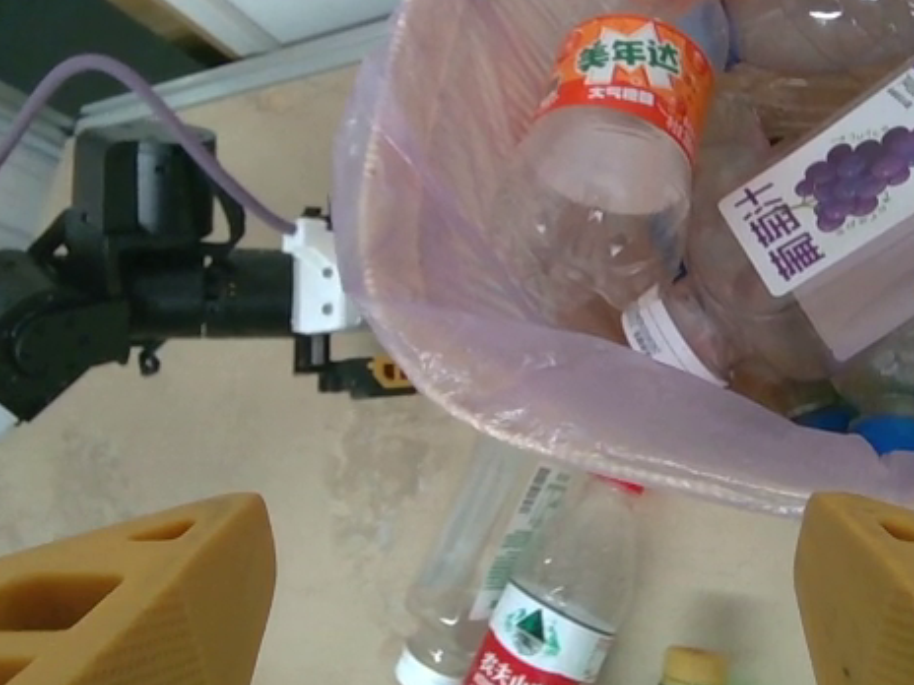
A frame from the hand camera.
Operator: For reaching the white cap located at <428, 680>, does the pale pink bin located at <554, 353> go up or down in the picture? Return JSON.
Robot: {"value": "down"}
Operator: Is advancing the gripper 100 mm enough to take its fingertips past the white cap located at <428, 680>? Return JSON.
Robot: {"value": false}
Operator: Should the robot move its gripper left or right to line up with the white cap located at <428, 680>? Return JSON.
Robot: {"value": "left"}
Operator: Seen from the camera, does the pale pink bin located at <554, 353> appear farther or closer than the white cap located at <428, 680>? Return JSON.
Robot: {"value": "closer"}
